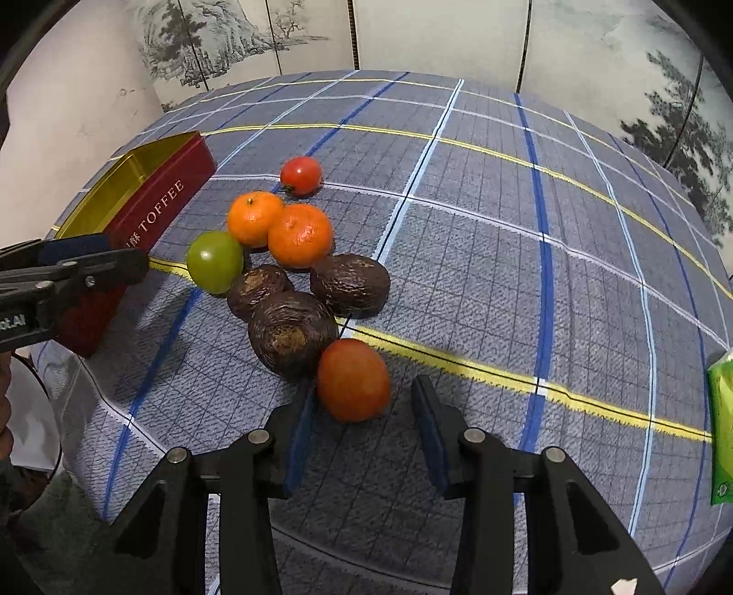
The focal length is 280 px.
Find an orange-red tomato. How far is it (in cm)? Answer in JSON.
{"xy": [352, 378], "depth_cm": 10.2}
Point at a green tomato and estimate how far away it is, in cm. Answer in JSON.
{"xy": [215, 261], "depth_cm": 13.7}
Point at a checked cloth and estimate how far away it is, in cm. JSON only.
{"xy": [504, 228], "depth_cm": 17.1}
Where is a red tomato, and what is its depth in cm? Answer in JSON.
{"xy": [300, 175], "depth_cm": 18.0}
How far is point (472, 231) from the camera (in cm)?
16.9
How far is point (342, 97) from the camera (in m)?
0.317
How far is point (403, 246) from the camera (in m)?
0.166
